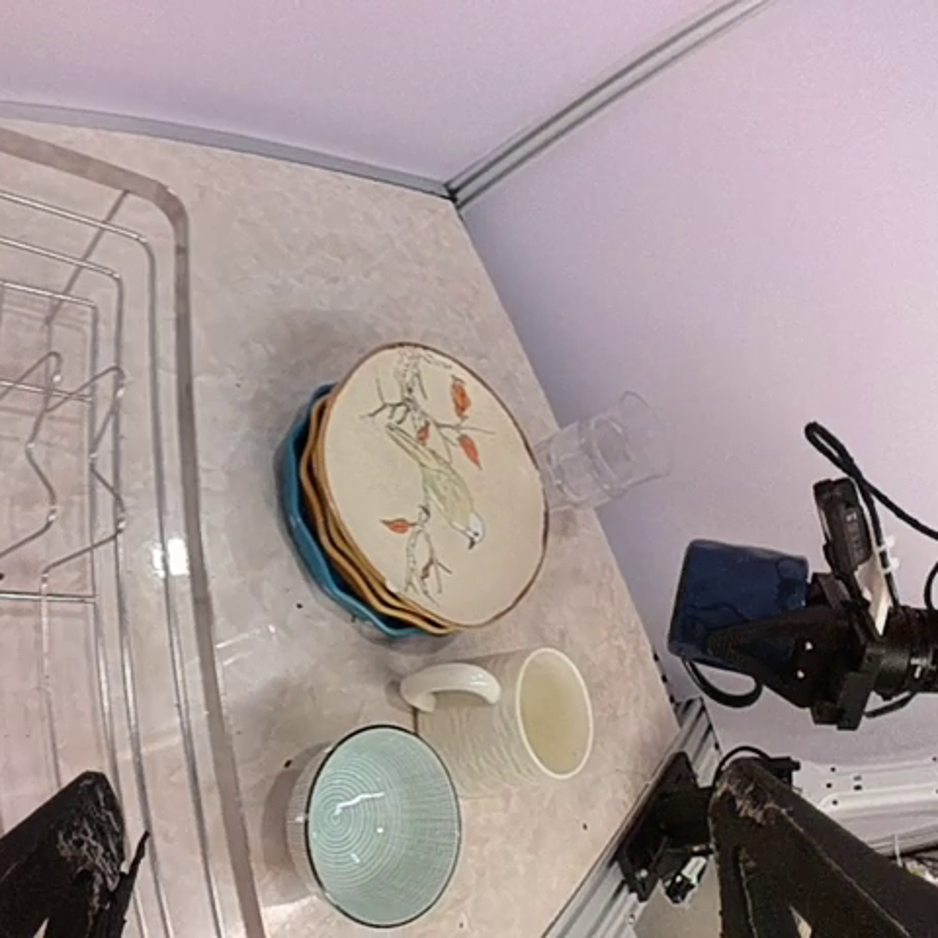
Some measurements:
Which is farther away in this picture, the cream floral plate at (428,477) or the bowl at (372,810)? The cream floral plate is farther.
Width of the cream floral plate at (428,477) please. 0.189m, roughly.
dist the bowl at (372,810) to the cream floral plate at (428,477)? It comes to 0.222m.
